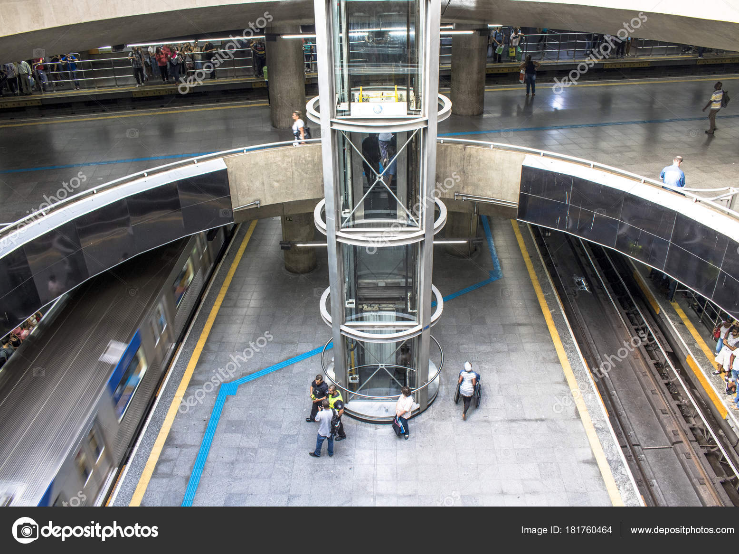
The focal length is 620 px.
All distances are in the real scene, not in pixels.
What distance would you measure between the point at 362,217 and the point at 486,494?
6.71 metres

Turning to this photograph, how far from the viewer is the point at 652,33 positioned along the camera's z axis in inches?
666

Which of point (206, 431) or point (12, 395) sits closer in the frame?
point (12, 395)

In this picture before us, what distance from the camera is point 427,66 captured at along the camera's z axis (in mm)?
11541

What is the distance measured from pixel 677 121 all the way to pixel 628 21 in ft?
23.7

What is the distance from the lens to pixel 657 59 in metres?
29.0

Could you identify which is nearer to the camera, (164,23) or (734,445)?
(734,445)

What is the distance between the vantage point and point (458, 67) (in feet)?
73.3

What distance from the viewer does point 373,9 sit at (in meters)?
11.8

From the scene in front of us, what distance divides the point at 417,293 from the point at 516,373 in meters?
4.33

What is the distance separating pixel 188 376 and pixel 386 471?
21.2 ft

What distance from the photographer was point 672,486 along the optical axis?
14095mm

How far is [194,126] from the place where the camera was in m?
22.0

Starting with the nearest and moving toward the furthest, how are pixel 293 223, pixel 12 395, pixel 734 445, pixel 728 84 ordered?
pixel 12 395 < pixel 734 445 < pixel 293 223 < pixel 728 84

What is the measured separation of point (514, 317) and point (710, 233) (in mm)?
6862

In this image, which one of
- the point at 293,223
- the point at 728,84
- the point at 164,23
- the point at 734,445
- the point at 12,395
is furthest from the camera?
the point at 728,84

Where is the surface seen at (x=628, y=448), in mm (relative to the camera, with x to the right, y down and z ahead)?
(6288, 4169, 15068)

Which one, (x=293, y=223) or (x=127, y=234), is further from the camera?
(x=293, y=223)

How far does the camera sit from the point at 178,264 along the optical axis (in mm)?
17749

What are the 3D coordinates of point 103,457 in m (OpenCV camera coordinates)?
(-5.68, 3.86, 13.29)

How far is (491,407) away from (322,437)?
15.1ft

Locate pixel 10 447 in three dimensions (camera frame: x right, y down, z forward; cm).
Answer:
(-632, 301, 1097)

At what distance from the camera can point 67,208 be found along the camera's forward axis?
47.0 ft
